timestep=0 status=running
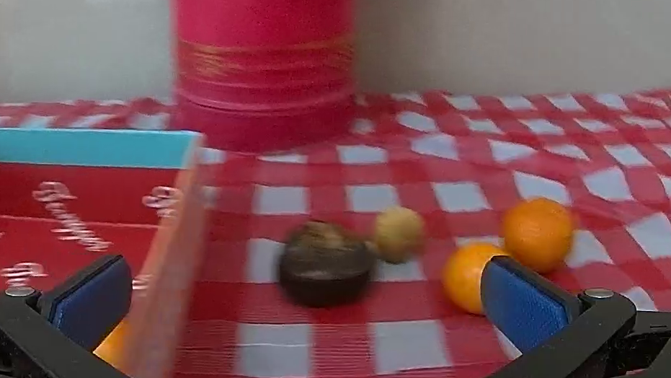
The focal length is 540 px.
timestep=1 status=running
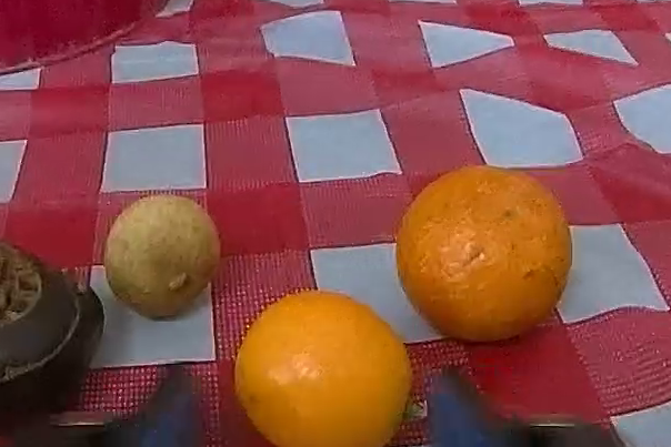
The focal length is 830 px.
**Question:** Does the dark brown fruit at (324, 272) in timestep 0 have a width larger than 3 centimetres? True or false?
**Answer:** True.

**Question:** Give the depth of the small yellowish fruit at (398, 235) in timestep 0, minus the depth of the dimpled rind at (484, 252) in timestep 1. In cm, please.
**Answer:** 9.3

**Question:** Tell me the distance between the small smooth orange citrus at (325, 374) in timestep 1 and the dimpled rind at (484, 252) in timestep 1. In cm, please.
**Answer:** 4.4

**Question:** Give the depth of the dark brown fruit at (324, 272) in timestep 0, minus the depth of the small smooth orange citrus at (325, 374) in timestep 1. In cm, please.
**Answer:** 8.5

